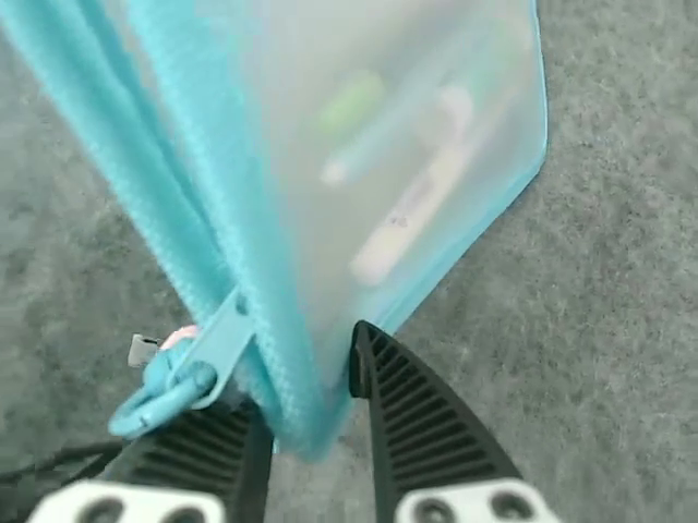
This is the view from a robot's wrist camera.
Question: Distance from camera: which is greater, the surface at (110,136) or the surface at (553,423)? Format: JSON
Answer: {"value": "surface at (553,423)"}

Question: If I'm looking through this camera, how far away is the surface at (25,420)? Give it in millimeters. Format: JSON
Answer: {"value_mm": 199}

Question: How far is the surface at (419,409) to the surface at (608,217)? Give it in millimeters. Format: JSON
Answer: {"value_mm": 187}

